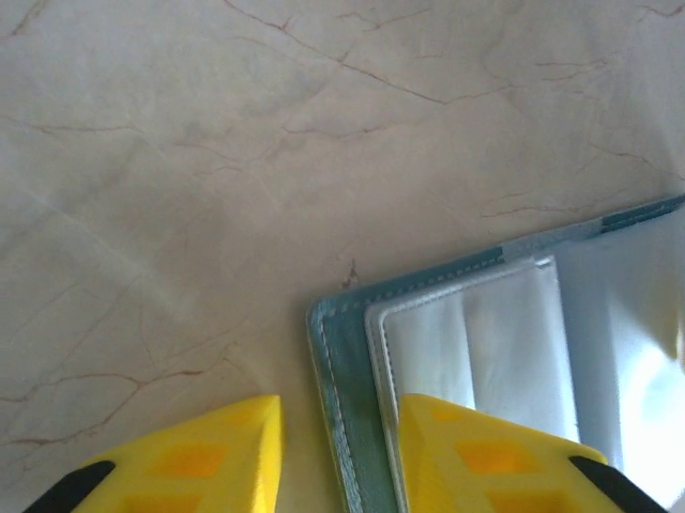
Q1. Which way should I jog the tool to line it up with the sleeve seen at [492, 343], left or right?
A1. Right

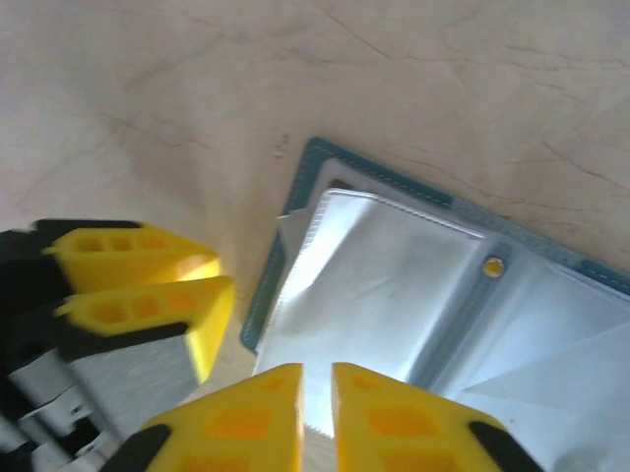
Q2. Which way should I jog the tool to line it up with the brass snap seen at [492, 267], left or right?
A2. Right

